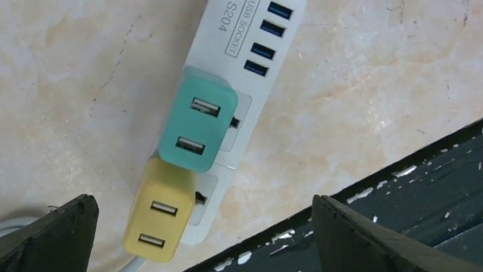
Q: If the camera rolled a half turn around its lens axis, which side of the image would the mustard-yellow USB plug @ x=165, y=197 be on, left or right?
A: Right
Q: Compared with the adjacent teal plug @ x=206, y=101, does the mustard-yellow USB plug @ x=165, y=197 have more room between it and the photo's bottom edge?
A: No
